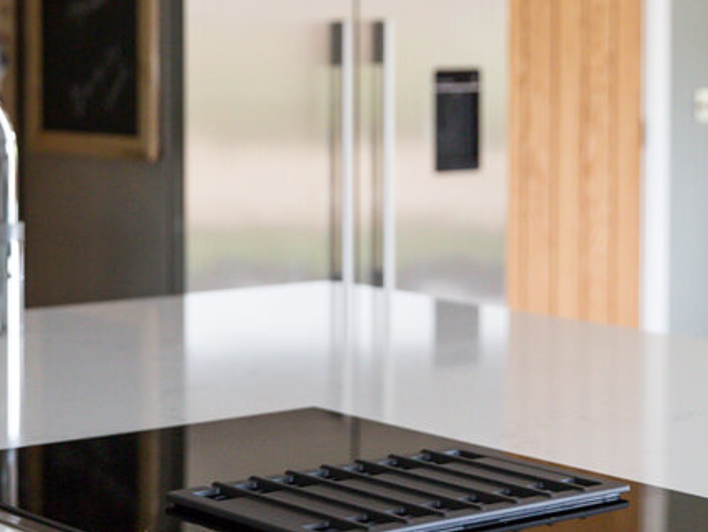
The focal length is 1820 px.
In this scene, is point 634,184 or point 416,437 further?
point 634,184

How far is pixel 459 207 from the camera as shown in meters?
4.33

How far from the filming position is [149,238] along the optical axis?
4.00 metres

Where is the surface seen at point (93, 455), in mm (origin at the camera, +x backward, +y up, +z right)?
(-1722, -180, -248)

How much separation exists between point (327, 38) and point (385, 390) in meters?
2.04

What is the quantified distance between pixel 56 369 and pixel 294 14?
1.90 meters

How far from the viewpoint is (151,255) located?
4.00m

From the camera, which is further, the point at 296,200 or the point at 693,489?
the point at 296,200

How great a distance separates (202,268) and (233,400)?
74.9 inches

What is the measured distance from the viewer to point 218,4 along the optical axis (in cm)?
387

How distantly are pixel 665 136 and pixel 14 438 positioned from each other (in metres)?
4.17

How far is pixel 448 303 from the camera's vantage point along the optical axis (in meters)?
2.81

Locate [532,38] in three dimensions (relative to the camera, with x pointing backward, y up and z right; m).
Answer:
(-5.32, 0.66, 0.52)

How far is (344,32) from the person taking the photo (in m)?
4.01

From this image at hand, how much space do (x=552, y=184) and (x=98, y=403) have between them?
3550 mm

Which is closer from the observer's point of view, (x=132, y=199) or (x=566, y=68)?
(x=132, y=199)

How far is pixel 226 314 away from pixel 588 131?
3.01m

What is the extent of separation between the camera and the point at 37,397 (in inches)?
80.1

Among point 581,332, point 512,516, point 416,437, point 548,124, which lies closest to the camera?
point 512,516

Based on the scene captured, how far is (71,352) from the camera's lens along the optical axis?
2.34 m

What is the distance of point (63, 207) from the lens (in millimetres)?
4251

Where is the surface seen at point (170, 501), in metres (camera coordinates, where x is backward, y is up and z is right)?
(-1.53, -0.20, -0.15)

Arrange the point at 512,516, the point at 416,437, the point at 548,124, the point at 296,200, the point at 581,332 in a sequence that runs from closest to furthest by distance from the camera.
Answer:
the point at 512,516, the point at 416,437, the point at 581,332, the point at 296,200, the point at 548,124
